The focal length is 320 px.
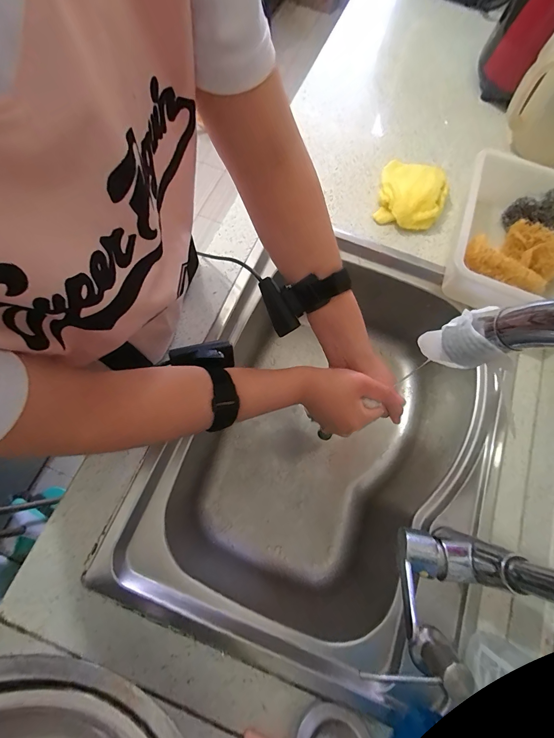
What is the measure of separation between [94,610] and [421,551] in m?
0.354

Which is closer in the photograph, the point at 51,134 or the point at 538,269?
the point at 51,134

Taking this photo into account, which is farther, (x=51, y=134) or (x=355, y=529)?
(x=355, y=529)

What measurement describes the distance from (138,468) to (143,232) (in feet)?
0.940

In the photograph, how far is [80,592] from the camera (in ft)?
1.159

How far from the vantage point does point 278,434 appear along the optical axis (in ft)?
1.985

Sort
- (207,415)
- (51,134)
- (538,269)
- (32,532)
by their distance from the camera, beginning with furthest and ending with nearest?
(32,532), (538,269), (207,415), (51,134)

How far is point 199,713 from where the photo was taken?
324mm

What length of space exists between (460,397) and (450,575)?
262 mm

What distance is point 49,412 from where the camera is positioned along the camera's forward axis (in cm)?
24.6

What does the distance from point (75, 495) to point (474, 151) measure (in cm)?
84.1

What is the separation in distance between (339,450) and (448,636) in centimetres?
28.7

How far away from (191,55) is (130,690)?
46.5 cm

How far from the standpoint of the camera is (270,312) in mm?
379

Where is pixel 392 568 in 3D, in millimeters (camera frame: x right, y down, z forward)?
(174, 300, 482)

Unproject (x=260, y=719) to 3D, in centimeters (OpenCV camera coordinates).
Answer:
(-1.7, 35.8, 32.7)

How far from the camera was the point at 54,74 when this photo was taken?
0.135 m

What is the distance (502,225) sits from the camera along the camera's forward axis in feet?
1.759

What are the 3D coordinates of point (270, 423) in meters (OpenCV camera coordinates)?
(-0.013, 0.104, 0.609)

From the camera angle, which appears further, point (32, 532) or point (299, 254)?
point (32, 532)

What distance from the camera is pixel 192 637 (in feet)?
1.138

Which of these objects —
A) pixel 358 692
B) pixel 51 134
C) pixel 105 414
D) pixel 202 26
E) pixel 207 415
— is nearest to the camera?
pixel 51 134

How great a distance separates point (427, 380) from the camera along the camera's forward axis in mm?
608
